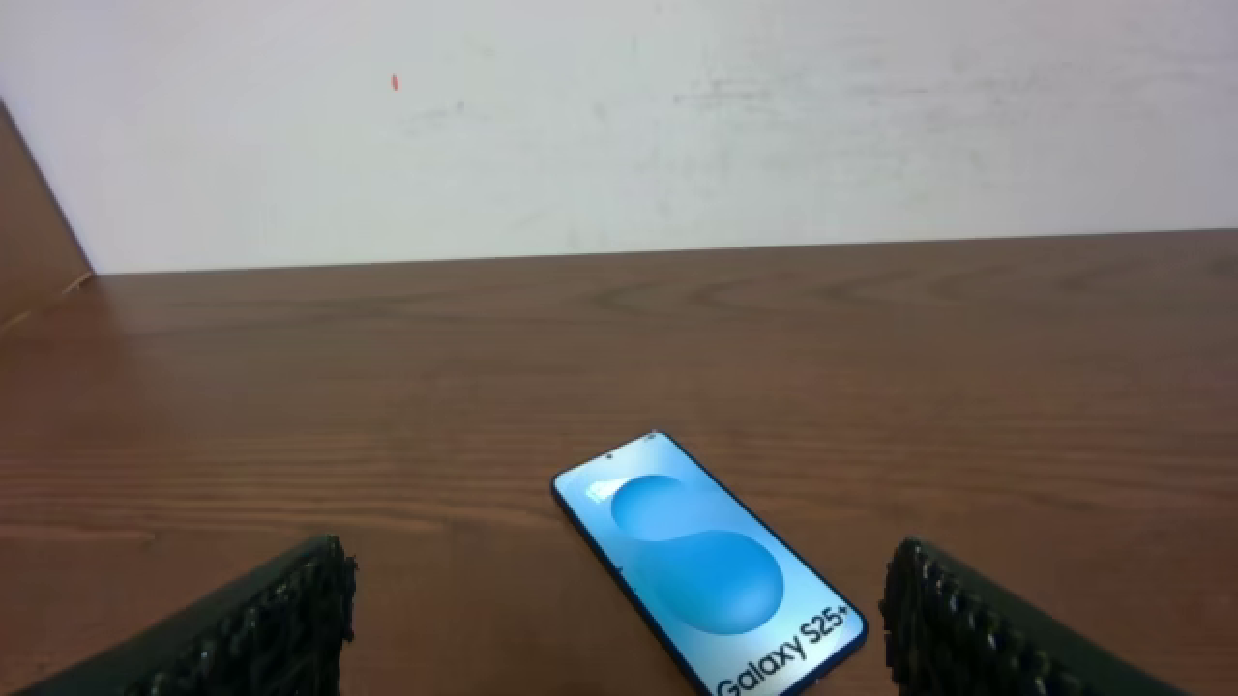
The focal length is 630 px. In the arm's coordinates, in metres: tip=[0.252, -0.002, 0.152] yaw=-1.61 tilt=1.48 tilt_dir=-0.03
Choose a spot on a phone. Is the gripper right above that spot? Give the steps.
Phone: pixel (755, 625)
Spot straight below the gripper: below the image
Error right in the image ~ 0.049 m
Error up in the image ~ 0.101 m
Image right, in the arm's axes = (cos(yaw), sin(yaw)) = (cos(-1.61), sin(-1.61)) = (-0.039, -0.999)
Image up, in the arm's axes = (-sin(yaw), cos(yaw)) = (0.999, -0.039)
Move = error right * image right + error up * image up = 0.049 * (-0.039, -0.999) + 0.101 * (0.999, -0.039) = (0.099, -0.053) m
New position = tip + move = (0.252, -0.002) + (0.099, -0.053) = (0.351, -0.055) m
Distance to move = sqrt(0.099**2 + (-0.053)**2) = 0.112 m
Lined up (within 0.02 m)? 0.112 >= 0.02, so no
